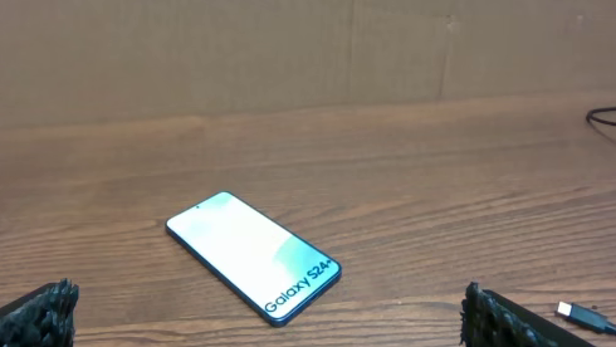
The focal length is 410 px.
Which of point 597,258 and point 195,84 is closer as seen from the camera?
point 597,258

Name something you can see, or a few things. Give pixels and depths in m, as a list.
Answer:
- brown cardboard wall [245,22]: 0.557 m

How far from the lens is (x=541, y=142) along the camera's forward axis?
531mm

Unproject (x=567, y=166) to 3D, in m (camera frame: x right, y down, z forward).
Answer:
(0.289, -0.008, 0.481)

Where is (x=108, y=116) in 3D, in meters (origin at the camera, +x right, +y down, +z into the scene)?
(-0.302, -0.087, 0.590)

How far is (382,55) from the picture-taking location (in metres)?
0.610

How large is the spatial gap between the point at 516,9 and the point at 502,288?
1.490 feet

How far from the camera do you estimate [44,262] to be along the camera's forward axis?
340mm

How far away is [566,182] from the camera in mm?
453

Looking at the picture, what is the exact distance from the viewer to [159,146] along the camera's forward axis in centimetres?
52.1

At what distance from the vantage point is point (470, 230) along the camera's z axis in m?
0.384

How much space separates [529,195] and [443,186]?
8.3 centimetres

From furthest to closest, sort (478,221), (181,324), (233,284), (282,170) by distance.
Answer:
1. (282,170)
2. (478,221)
3. (233,284)
4. (181,324)

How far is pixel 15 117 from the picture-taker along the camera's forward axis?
57.0 cm

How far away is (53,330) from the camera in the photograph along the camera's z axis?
0.275 feet

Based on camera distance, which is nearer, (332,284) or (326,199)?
(332,284)

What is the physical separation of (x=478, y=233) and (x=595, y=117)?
1.132 feet

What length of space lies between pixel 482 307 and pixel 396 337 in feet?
0.707
